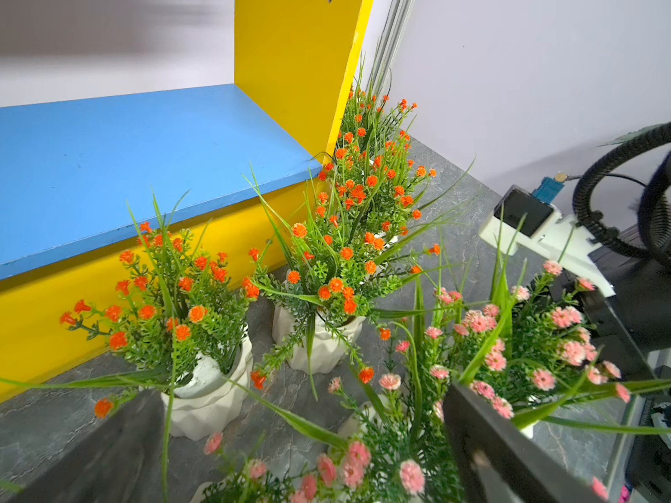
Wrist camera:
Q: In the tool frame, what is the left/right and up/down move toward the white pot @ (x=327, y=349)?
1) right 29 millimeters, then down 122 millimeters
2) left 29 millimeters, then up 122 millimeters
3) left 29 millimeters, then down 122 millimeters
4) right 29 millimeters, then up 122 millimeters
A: 1
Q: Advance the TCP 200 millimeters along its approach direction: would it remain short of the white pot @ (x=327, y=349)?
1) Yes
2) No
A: 2
